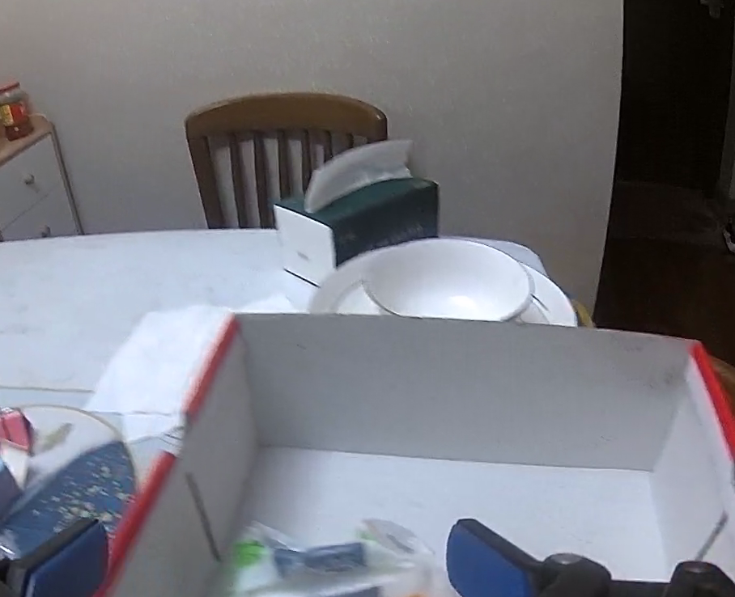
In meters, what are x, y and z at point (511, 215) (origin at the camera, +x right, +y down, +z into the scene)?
(0.333, -0.195, 1.361)

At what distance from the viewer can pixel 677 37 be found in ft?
8.023

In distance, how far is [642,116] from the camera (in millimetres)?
2670

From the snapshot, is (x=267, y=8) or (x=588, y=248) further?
(x=588, y=248)

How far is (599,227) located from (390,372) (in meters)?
1.148

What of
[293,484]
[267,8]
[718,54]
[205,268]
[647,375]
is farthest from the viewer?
[718,54]

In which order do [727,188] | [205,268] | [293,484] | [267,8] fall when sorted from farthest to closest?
[727,188] > [267,8] > [205,268] > [293,484]

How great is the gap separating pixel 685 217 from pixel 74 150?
99.71 inches

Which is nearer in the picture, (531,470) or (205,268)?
(531,470)

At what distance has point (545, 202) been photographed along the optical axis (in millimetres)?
1336

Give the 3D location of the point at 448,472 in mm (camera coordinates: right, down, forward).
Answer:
(55, 112, 381)

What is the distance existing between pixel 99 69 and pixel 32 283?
0.815m

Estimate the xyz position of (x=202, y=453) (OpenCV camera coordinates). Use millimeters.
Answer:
(-85, 80, 297)

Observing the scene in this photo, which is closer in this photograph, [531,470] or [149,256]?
[531,470]

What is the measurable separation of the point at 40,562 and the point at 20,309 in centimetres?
60.1

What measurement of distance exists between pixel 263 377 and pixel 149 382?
149 millimetres

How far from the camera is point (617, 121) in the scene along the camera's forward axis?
1215 millimetres

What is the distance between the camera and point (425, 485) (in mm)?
372

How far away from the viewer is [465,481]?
37.4cm

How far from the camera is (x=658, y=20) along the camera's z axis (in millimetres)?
2421

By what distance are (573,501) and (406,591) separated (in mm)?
150

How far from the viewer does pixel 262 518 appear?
0.349 meters

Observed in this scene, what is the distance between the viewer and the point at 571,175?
4.252ft
